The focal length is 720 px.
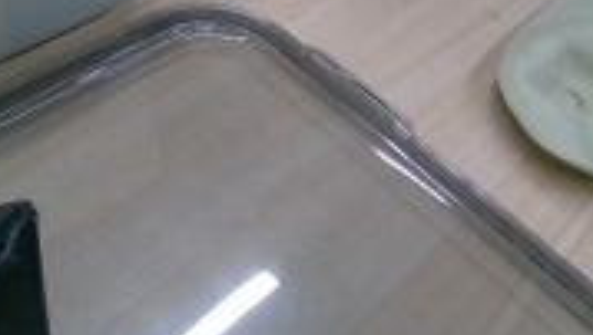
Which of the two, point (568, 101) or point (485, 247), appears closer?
point (485, 247)

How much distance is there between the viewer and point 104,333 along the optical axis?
0.154 meters

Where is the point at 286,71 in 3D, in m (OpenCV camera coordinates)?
(-0.003, -0.028, 0.212)

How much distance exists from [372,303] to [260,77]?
7.5 cm

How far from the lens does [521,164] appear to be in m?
0.210

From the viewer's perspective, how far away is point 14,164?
0.575 feet

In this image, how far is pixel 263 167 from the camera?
190 mm

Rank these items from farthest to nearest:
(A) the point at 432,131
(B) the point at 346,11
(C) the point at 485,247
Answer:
(B) the point at 346,11 > (A) the point at 432,131 > (C) the point at 485,247

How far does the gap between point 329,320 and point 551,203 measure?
78 millimetres

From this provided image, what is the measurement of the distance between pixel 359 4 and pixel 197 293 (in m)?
0.120

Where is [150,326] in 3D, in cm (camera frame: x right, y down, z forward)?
(-3.2, 3.5, 15.7)

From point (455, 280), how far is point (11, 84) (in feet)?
0.410

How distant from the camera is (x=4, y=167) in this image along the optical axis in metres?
0.174

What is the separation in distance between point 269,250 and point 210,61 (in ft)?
0.209

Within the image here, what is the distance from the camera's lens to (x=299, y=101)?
0.206 meters

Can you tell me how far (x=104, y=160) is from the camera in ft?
0.594

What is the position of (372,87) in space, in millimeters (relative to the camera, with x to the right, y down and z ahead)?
(23, -24, 217)

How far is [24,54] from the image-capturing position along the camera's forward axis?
197mm

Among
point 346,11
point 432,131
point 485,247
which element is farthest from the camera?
point 346,11

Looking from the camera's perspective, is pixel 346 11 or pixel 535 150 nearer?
pixel 535 150

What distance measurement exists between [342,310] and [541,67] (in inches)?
4.47

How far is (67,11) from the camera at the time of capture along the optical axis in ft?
0.646

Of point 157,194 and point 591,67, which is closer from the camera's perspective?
point 157,194
